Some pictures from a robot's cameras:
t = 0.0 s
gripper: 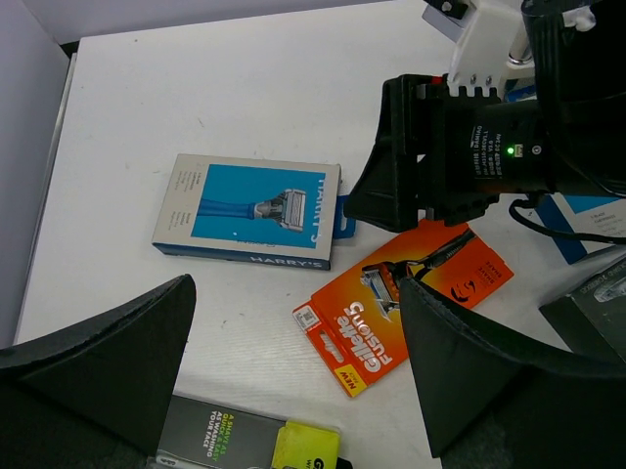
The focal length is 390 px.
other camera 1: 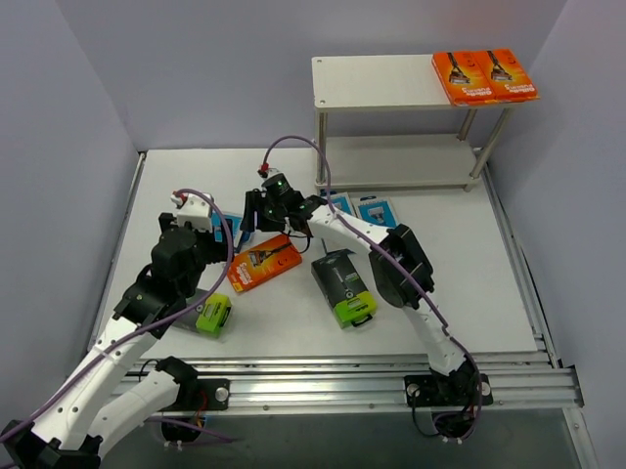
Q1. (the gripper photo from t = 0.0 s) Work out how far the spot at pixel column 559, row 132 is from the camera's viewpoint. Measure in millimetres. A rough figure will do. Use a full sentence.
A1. Judging by eye, the spot at pixel column 559, row 132 is 189 millimeters from the camera.

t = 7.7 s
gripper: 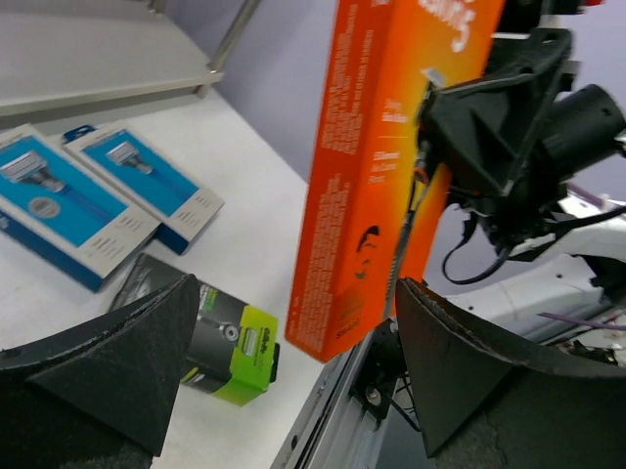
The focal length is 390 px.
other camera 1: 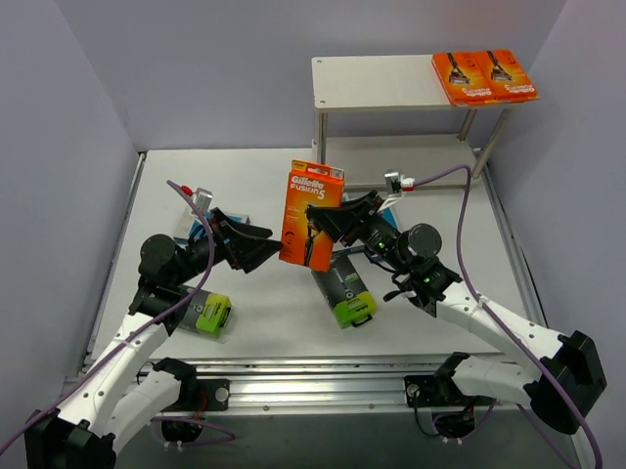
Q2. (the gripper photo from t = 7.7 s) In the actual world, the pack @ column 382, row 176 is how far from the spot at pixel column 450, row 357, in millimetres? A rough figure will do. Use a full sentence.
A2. As the crow flies, the pack @ column 382, row 176 to the spot at pixel column 450, row 357 is 82 millimeters.

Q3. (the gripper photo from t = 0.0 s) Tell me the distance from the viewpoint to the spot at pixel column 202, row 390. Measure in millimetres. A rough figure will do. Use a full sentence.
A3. Judging by eye, the spot at pixel column 202, row 390 is 376 millimeters from the camera.

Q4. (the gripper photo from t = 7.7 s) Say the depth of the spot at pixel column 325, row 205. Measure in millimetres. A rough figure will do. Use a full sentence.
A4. The range from the camera to the spot at pixel column 325, row 205 is 152 millimeters.

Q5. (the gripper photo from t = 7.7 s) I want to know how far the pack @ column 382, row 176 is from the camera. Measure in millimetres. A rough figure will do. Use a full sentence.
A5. From where the picture was taken, the pack @ column 382, row 176 is about 154 millimeters away.

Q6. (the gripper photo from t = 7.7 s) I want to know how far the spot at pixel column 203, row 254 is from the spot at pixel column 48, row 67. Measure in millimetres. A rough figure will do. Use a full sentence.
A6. The 3D distance between the spot at pixel column 203, row 254 and the spot at pixel column 48, row 67 comes to 304 millimeters.

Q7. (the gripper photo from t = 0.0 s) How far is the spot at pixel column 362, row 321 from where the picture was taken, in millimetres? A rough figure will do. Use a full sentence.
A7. In camera coordinates, the spot at pixel column 362, row 321 has a depth of 368 millimeters.

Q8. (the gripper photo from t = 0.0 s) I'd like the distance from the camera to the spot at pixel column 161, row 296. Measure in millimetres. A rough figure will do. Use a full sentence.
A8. The scene depth at the spot at pixel column 161, row 296 is 117 millimeters.

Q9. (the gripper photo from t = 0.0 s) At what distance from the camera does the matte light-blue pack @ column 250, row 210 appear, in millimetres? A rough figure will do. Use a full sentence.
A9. Judging by eye, the matte light-blue pack @ column 250, row 210 is 414 millimeters from the camera.

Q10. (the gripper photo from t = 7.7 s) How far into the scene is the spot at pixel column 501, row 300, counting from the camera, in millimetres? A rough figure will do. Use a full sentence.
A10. The spot at pixel column 501, row 300 lies at roughly 514 millimeters from the camera.

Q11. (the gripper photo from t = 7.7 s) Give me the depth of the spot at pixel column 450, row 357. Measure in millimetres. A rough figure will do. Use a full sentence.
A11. The camera sees the spot at pixel column 450, row 357 at a depth of 92 millimeters.

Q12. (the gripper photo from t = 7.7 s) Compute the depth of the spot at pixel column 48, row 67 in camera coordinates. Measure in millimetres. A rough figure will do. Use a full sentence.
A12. The range from the camera to the spot at pixel column 48, row 67 is 480 millimeters.

